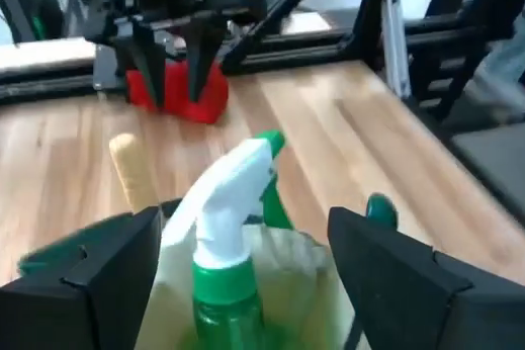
Prompt: For the gripper to line itself up with the red glove, does it need to move left or right?
Response: Left.

Prompt: Picture the camera frozen in place: which way must the wooden tool handle move to reach the horizontal centre of the image?
Response: Right.

Prompt: which direction in depth does the wooden tool handle travel to get to the red glove: farther from the camera or closer to it?
Response: Farther.

